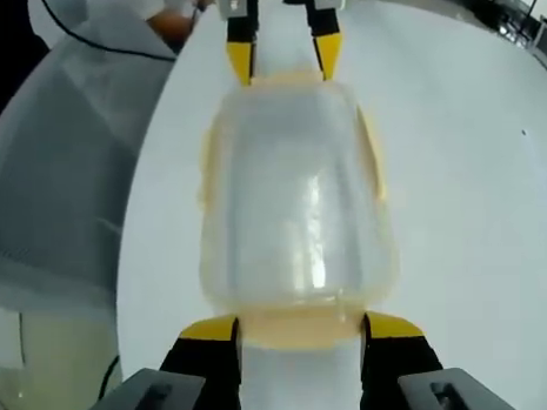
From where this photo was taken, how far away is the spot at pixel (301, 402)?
roughly 0.155 meters

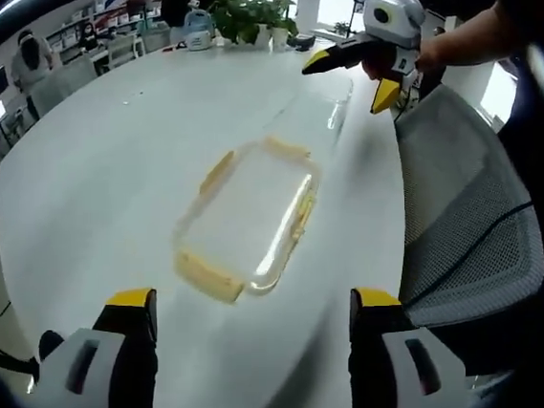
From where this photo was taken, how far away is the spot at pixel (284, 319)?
roughly 0.146 meters

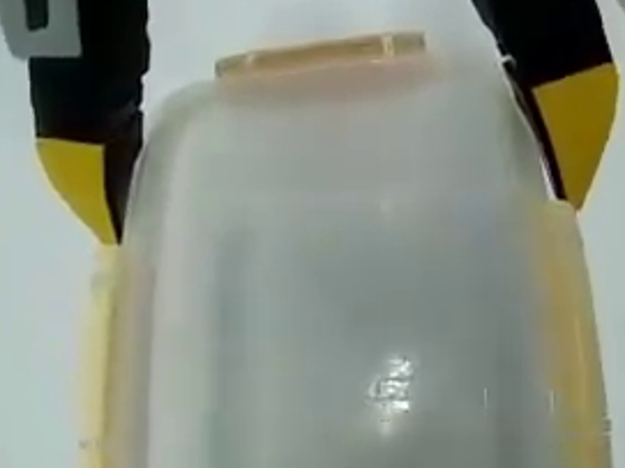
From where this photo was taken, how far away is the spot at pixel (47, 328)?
roughly 0.207 meters

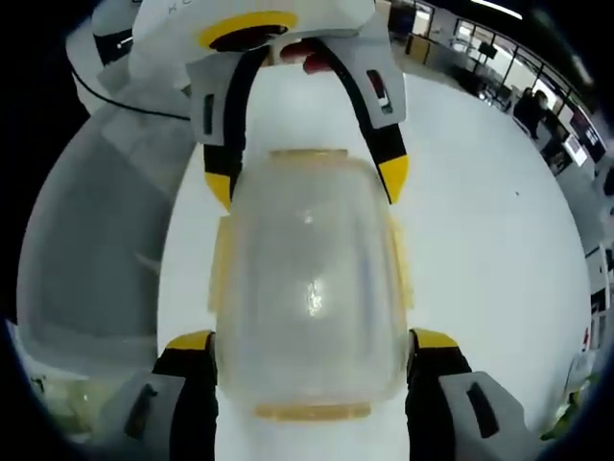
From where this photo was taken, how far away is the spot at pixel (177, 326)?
roughly 0.159 meters

